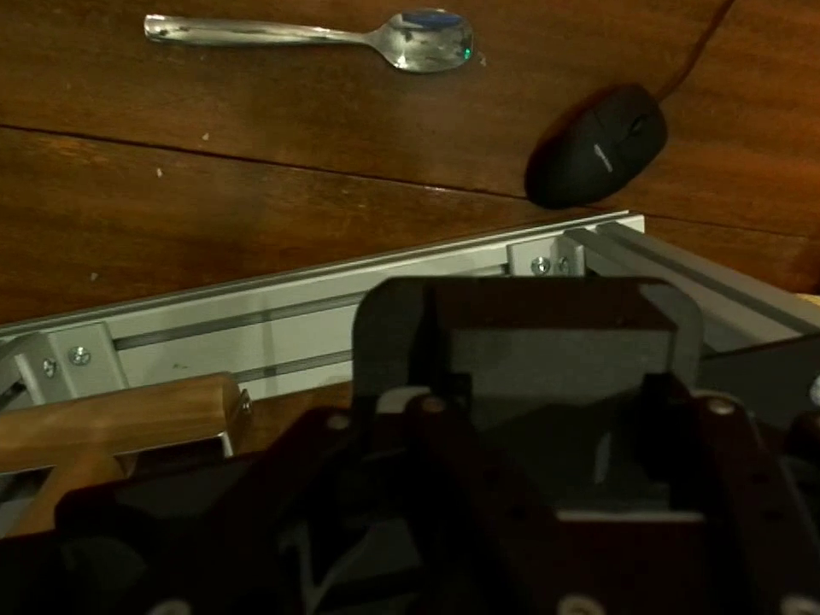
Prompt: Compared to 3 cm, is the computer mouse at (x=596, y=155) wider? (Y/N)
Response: Y

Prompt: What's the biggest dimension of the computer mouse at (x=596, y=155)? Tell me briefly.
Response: Best guess, 10.7 cm.

